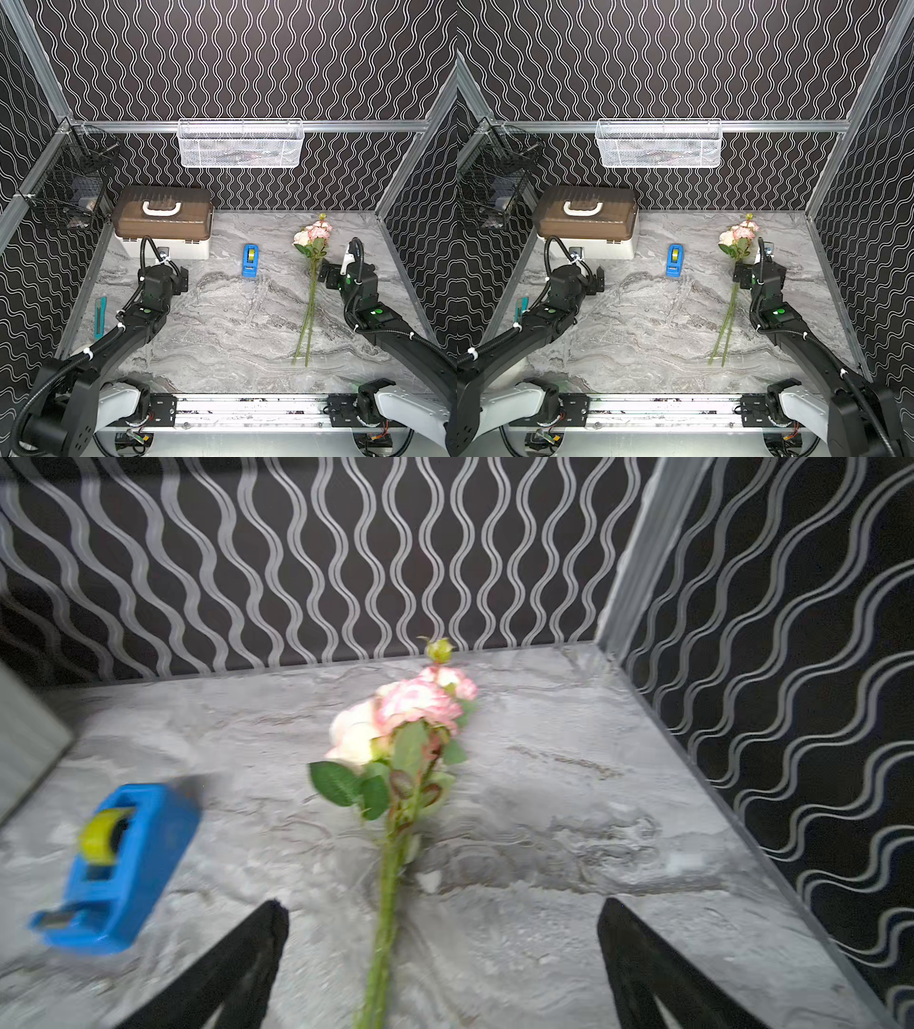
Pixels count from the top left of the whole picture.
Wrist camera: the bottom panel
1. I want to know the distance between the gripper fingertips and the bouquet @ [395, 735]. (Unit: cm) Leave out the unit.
20.7
